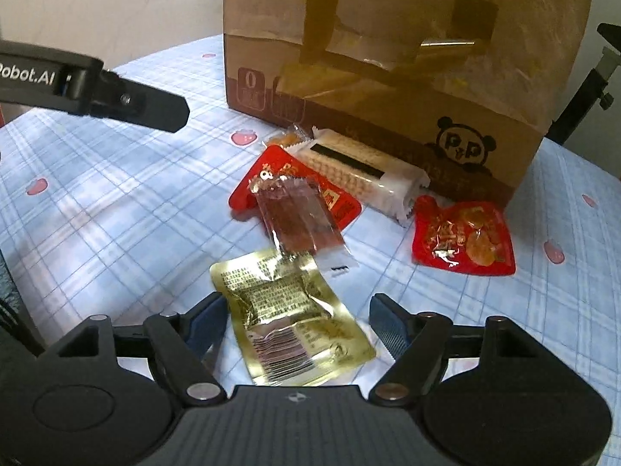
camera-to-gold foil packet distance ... 14cm.
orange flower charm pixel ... Orange flower charm not found.
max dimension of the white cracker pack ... 9cm.
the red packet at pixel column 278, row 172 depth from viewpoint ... 23cm.
